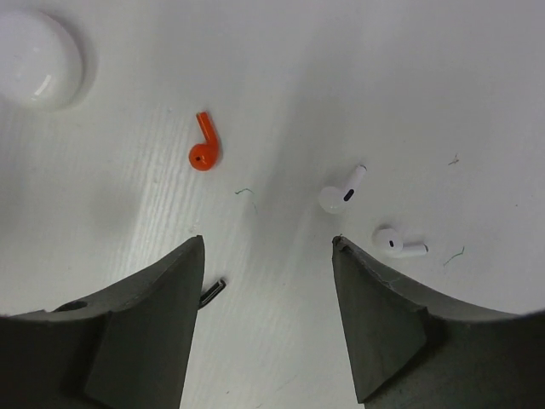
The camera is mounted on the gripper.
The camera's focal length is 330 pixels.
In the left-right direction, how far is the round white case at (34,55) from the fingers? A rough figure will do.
Left by 12 centimetres

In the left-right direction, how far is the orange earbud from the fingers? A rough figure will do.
Left by 4 centimetres

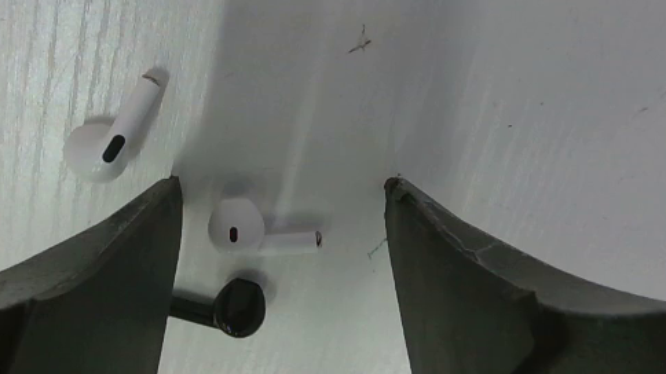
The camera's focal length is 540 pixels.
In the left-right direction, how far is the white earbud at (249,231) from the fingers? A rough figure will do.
Left by 1 centimetre

